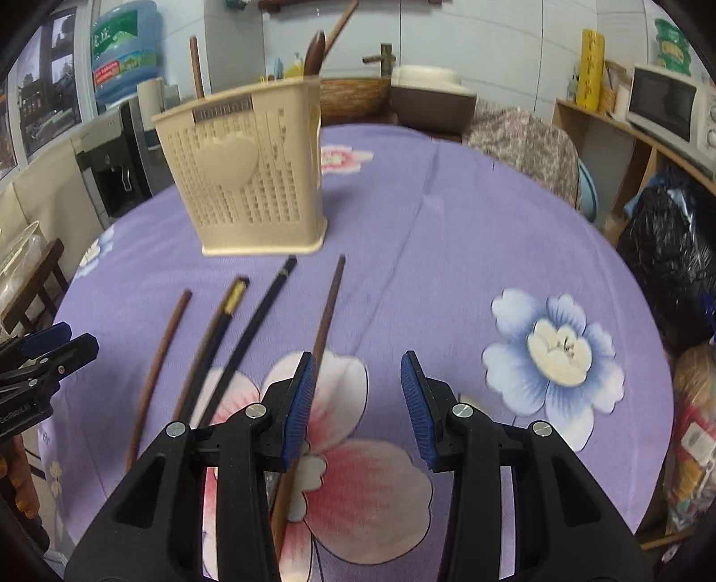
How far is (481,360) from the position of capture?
0.169 m

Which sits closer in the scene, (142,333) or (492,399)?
(492,399)

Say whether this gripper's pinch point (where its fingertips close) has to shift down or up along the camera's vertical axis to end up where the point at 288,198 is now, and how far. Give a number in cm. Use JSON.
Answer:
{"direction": "up", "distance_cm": 11.0}

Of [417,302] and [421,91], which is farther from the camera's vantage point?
[421,91]

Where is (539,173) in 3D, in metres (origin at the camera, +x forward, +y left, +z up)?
(0.609, -0.516, 0.330)

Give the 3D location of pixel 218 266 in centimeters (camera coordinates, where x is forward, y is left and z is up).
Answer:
(24.2, 13.5, 2.2)

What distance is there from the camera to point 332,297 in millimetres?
211

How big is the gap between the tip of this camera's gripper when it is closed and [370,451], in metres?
0.052

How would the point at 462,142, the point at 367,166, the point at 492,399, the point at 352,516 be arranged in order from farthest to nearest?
the point at 462,142
the point at 367,166
the point at 492,399
the point at 352,516

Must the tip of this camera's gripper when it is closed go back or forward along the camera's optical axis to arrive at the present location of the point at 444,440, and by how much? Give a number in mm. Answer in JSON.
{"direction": "back", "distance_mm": 59}

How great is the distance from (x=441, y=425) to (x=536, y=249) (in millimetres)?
260

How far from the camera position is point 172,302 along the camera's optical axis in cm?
21.1

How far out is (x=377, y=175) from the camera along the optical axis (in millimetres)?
373

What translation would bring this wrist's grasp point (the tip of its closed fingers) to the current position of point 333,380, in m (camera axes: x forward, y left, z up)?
(0.034, 0.016, -0.020)

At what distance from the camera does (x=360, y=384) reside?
0.529 ft

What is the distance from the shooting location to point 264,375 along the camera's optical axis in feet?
0.541

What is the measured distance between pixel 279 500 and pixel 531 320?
0.707 ft

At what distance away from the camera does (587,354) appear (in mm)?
160

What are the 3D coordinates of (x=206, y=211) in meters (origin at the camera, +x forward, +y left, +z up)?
(0.222, 0.141, 0.072)

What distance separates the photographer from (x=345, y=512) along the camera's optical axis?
0.350ft

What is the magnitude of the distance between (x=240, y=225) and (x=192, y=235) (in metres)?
0.105

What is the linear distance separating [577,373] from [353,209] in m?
0.277

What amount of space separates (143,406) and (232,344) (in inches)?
3.42

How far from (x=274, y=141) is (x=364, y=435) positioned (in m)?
0.203

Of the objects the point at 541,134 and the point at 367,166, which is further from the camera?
the point at 541,134

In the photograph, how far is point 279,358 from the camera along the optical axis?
0.175 meters

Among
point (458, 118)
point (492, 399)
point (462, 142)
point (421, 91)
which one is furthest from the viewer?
point (462, 142)
